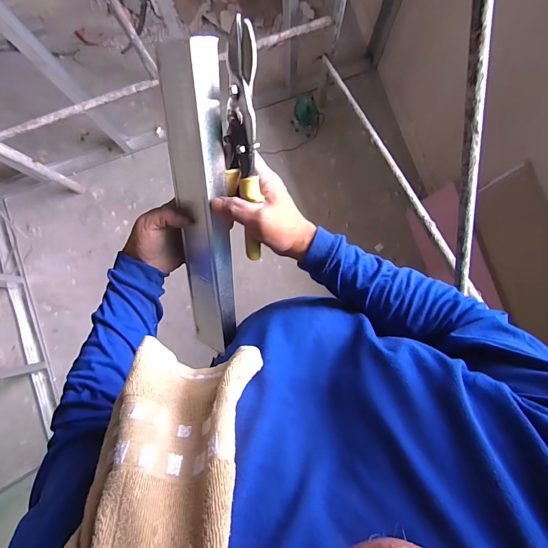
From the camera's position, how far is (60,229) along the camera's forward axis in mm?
1461

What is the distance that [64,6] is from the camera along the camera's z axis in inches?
59.78

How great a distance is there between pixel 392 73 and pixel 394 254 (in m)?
0.717

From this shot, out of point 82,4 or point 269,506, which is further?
point 82,4

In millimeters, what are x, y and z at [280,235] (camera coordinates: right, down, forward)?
(8, -44, 378)

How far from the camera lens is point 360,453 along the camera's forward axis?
0.731ft

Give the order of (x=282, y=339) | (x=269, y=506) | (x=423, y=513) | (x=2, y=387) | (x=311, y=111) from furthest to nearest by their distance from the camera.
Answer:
(x=2, y=387)
(x=311, y=111)
(x=282, y=339)
(x=269, y=506)
(x=423, y=513)

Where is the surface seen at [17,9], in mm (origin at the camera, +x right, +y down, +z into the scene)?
(-1142, -1176, 1545)

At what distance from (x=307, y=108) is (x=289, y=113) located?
10.2 centimetres

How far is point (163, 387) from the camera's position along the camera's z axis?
0.280 meters

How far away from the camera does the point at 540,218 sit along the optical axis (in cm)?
88.4

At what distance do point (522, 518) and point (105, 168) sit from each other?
1692 millimetres

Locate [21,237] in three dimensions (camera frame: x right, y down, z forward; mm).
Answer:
(-1087, -154, 1458)

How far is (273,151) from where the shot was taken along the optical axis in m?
1.472

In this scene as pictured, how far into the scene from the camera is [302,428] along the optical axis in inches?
9.88

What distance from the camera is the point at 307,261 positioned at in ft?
1.305

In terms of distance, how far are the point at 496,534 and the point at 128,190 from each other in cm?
159.2

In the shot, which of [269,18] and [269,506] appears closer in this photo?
[269,506]

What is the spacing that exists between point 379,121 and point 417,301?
4.361 ft

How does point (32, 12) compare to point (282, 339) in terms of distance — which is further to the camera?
point (32, 12)

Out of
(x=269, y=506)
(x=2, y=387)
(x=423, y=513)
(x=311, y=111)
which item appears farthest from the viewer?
(x=2, y=387)

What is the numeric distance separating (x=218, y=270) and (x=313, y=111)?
108.2 centimetres

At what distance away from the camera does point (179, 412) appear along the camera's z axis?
268mm
